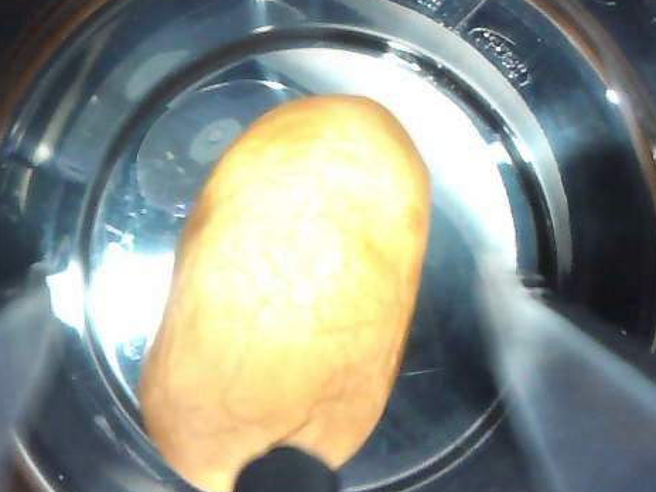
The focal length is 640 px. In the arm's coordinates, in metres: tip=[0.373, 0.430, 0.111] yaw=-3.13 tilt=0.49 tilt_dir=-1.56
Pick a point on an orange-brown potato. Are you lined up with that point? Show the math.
Orange-brown potato: at (293, 301)
Where the gripper would land: (275, 282)
Error right in the picture ≈ 0.003 m
Error up in the picture ≈ -0.002 m
Picture right, in the arm's axes = (cos(yaw), sin(yaw)) = (cos(-3.13), sin(-3.13)) = (-1.000, -0.012)
Picture up, in the arm's axes = (-sin(yaw), cos(yaw)) = (0.012, -1.000)
Move = error right * picture right + error up * picture up = 0.003 * (-1.000, -0.012) + (-0.002) * (0.012, -1.000) = (-0.003, 0.002) m
Goal = tip + move = (0.373, 0.430) + (-0.003, 0.002) = (0.370, 0.432) m
Length of the move = sqrt((-0.003)^2 + 0.002^2) = 0.004 m
Lined up (within 0.02 m)? 0.004 < 0.02, so yes
